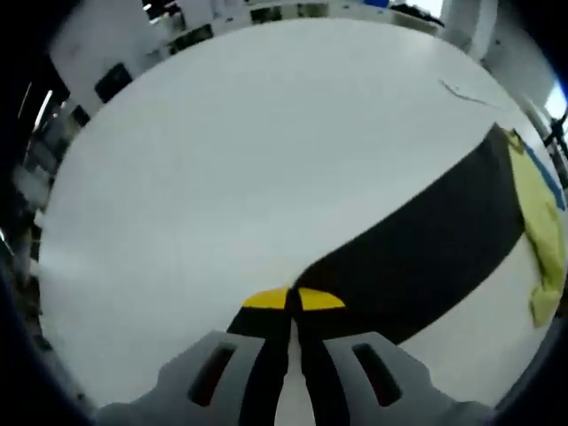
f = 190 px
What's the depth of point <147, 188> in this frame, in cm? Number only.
16.8
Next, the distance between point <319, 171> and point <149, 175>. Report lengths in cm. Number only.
19.4
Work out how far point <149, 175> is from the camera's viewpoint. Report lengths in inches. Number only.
6.9
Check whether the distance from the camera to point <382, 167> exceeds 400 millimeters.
nope
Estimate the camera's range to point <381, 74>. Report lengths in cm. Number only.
21.0
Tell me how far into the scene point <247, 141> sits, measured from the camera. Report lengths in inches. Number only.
6.8
